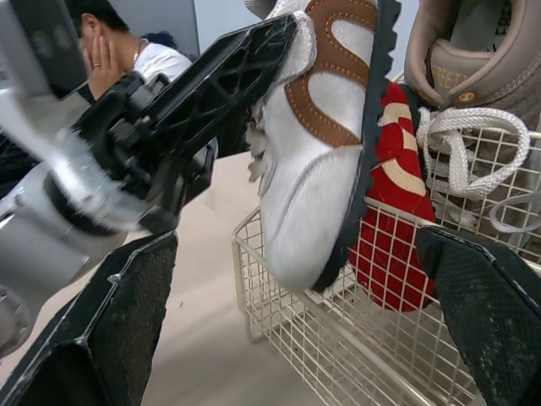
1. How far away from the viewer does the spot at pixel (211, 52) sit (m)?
About 0.13 m.
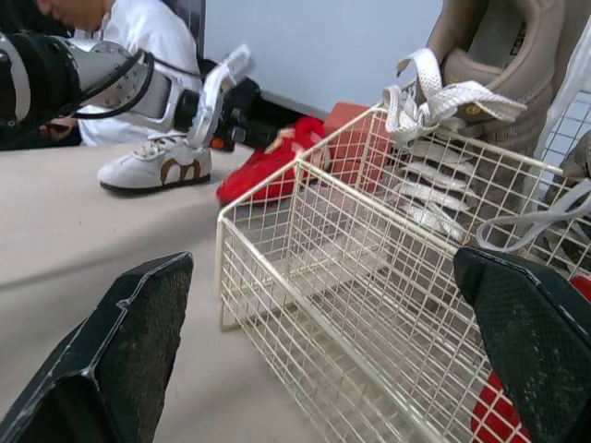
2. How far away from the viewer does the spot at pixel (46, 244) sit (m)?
About 0.35 m.
